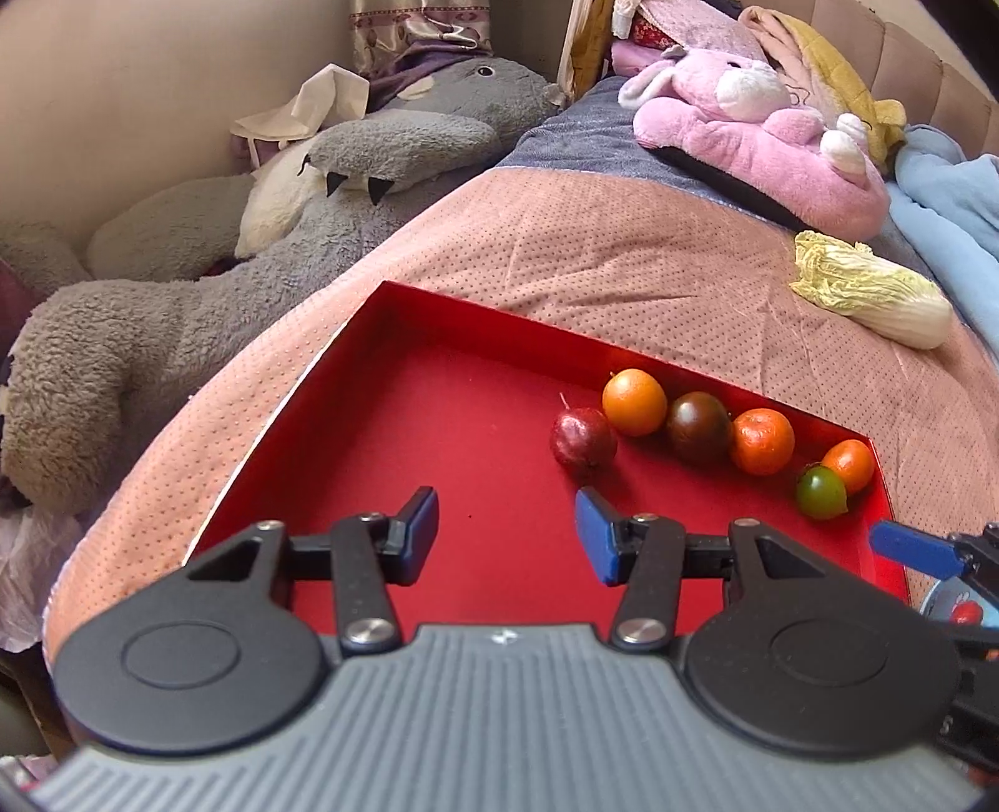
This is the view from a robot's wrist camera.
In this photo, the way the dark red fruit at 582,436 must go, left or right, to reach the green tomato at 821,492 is right.
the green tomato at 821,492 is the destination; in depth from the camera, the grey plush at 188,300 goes closer
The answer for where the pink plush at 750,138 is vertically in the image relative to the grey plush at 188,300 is up.
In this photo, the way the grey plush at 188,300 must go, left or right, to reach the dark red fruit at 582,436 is right.
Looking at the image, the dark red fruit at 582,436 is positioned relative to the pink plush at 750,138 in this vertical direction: down.
